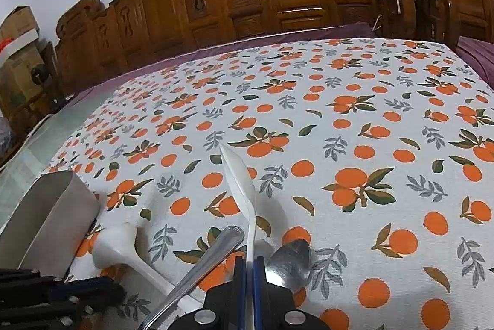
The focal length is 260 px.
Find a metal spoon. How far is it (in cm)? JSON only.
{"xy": [287, 269], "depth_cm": 15.5}
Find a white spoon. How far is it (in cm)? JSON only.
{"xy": [114, 244], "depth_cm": 20.0}
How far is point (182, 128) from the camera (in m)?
0.34
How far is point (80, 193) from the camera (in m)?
0.25
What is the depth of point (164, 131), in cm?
35.6
